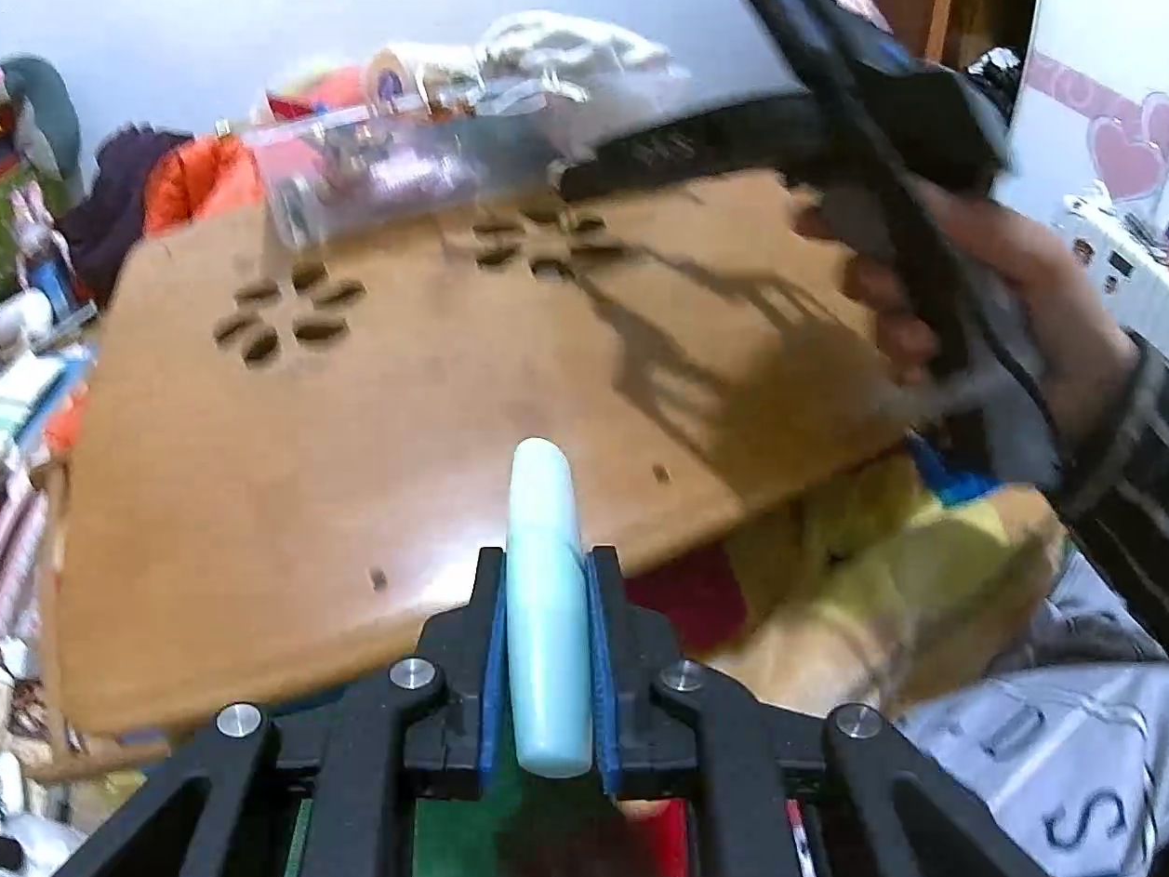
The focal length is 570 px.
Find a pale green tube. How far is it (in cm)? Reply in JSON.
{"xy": [549, 644], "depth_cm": 9.7}
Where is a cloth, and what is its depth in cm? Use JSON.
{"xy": [104, 224], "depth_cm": 74.4}
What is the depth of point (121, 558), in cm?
16.1
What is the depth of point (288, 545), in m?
0.171
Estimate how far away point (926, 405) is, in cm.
16.0
